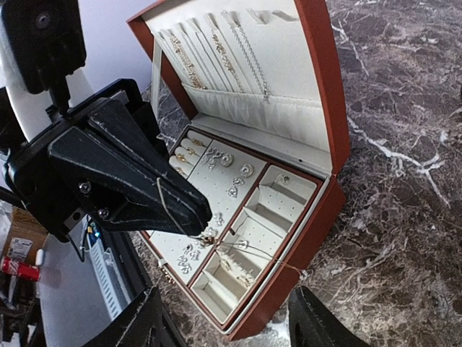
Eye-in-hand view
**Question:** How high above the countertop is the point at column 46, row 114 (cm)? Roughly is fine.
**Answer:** 24cm

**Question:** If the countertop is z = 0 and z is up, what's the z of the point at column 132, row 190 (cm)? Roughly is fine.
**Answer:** 20cm

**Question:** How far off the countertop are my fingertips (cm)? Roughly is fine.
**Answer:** 16cm

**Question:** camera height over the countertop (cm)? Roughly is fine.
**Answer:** 25cm

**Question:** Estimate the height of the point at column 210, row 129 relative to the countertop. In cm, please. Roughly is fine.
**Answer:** 6cm

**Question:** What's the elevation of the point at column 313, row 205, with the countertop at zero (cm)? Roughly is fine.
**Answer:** 6cm

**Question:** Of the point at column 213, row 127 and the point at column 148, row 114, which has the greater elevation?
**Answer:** The point at column 148, row 114

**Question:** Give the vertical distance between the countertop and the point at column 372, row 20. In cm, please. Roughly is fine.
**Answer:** 0cm

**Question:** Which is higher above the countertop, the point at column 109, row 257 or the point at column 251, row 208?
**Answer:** The point at column 251, row 208

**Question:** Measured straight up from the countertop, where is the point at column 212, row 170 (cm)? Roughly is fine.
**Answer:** 6cm

